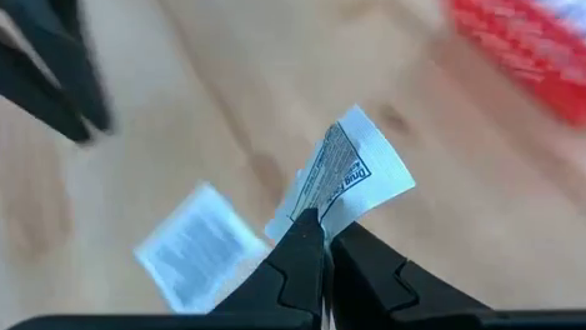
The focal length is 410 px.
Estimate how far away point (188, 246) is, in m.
0.196
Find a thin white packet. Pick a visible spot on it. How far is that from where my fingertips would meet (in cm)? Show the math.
Where the fingertips would meet: at (331, 232), depth ≈ 10.9 cm
Thin white packet: at (201, 253), depth ≈ 19.3 cm
Forward = object depth − fingertip depth = 19.3 − 10.9 = 8.4 cm
Right of the fingertips ≈ -5.3 cm
Down from the fingertips ≈ 2.4 cm
Distance = √(forward² + right² + down²) = √(8.4² + (-5.3)² + 2.4²) = 10.2 cm
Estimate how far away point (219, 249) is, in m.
0.192
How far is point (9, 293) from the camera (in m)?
0.208
